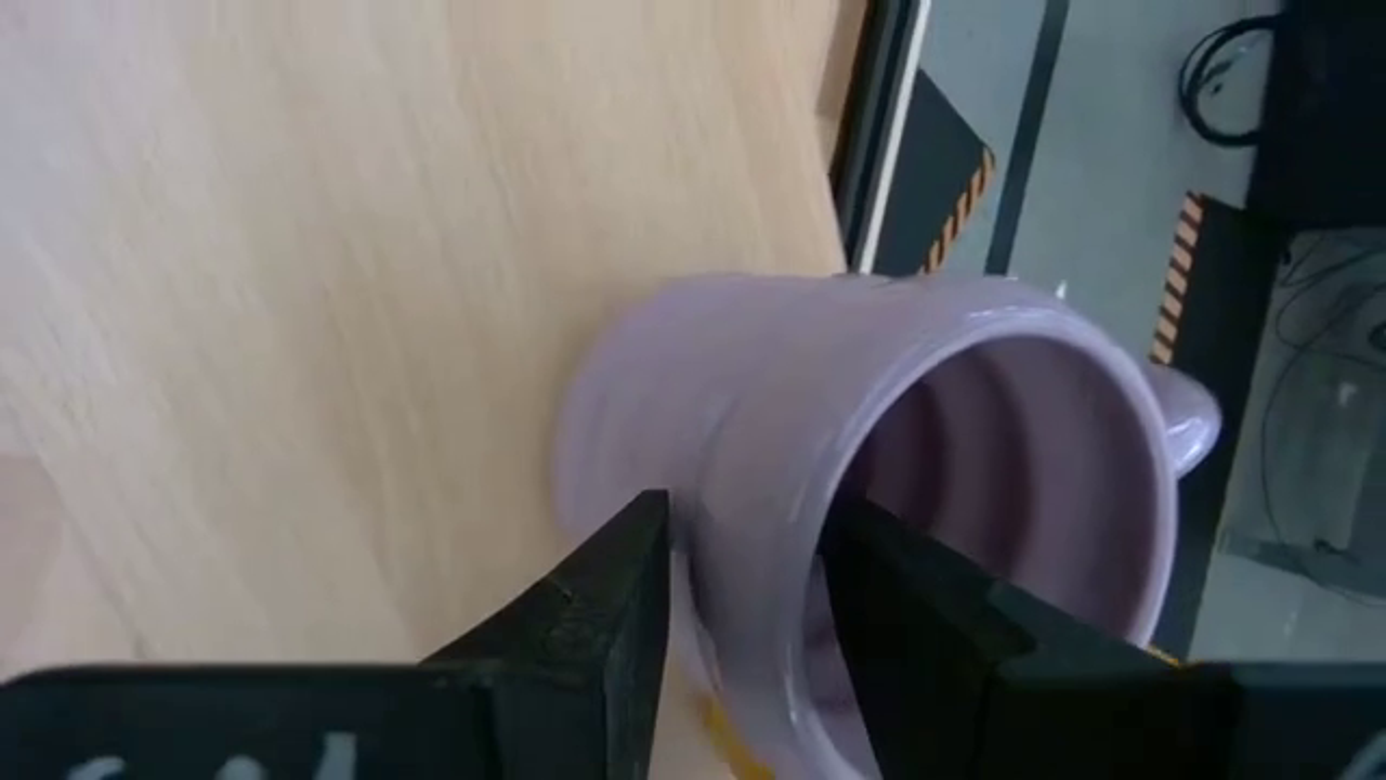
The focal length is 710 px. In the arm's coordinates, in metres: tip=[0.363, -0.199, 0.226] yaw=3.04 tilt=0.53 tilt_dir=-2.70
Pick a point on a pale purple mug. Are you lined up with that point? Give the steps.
Pale purple mug: pixel (689, 419)
Where the gripper would land: (646, 465)
Offset right in the image ≈ -0.001 m
Offset up in the image ≈ 0.012 m
Image right, in the arm's axes = (cos(yaw), sin(yaw)) = (cos(3.04), sin(3.04)) = (-0.995, 0.101)
Image up, in the arm's axes = (-sin(yaw), cos(yaw)) = (-0.101, -0.995)
Move = offset right × image right + offset up × image up = -0.001 × (-0.995, 0.101) + 0.012 × (-0.101, -0.995) = (0.000, -0.012) m
Goal = tip + move = (0.363, -0.199) + (0.000, -0.012) = (0.363, -0.211) m
Distance to move = √(0.000² + (-0.012)²) = 0.012 m
Lined up (within 0.02 m)? 0.012 < 0.02, so yes
